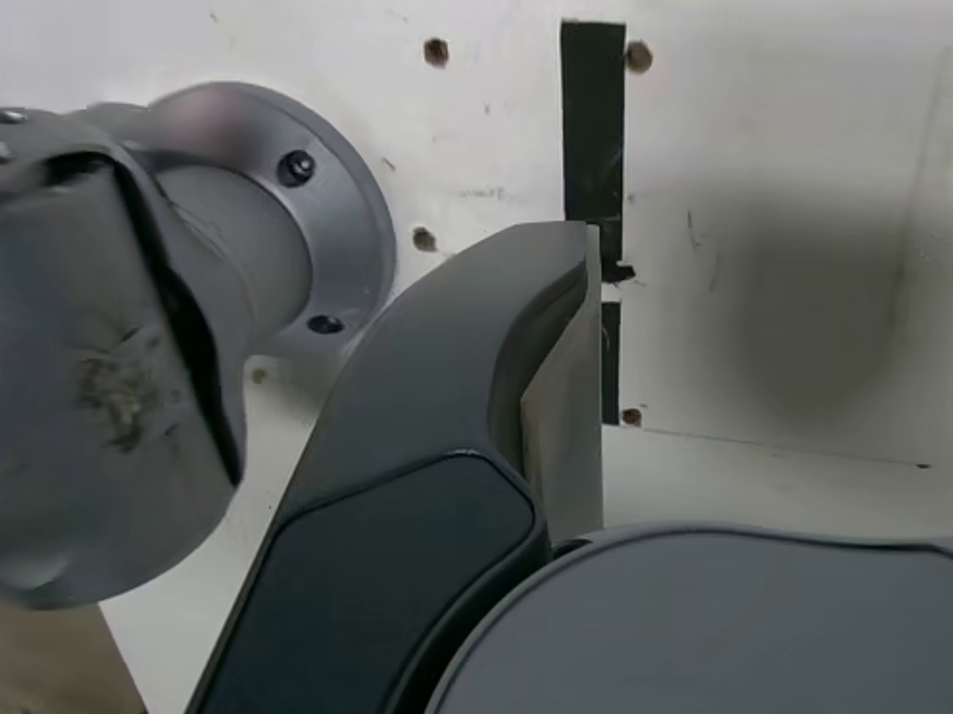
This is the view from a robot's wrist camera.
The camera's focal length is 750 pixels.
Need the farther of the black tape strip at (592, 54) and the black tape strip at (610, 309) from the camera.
The black tape strip at (610, 309).
